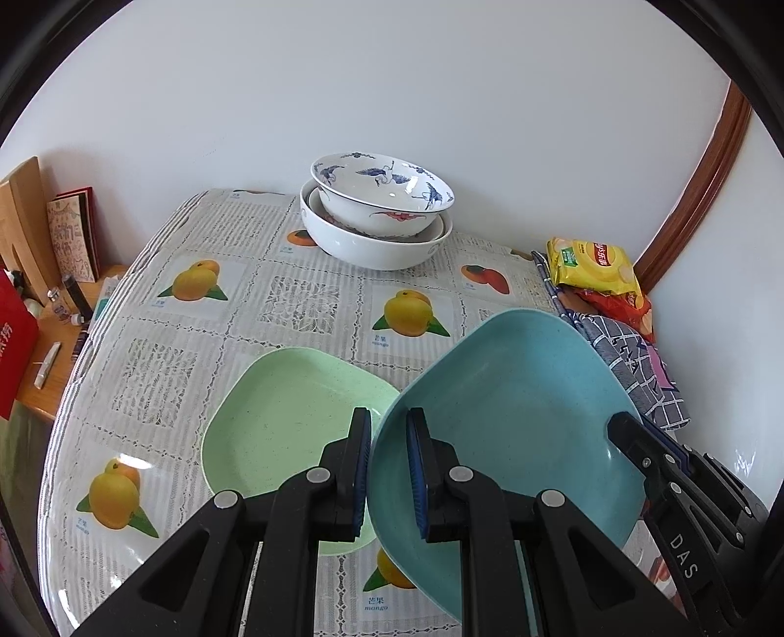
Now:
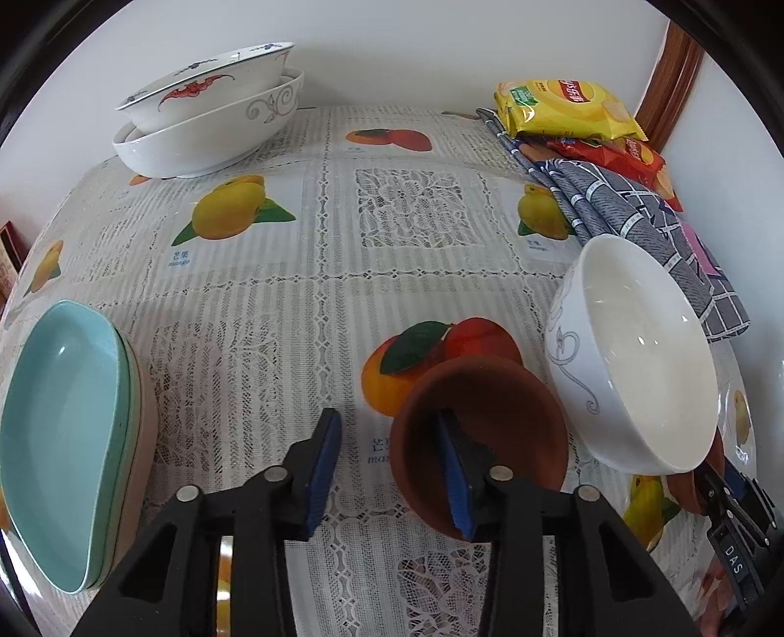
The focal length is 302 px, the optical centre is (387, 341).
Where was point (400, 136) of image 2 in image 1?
[491, 277]
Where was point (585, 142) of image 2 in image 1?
[599, 292]
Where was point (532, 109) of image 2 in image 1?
[573, 269]
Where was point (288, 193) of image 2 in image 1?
[444, 317]
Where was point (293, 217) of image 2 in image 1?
[448, 334]
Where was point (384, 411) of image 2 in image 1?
hidden
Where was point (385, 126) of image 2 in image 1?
[480, 264]
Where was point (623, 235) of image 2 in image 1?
[608, 370]
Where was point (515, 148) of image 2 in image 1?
[554, 294]
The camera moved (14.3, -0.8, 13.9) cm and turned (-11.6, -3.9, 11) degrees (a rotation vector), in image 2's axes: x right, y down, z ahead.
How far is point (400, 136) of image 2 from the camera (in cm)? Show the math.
Same point in image 1: (491, 277)
Lens distortion: too large to triangulate
Estimated depth ≈ 25.0 cm
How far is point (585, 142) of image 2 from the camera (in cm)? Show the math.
Same point in image 1: (599, 292)
Lens distortion: too large to triangulate
Estimated depth ≈ 24.5 cm
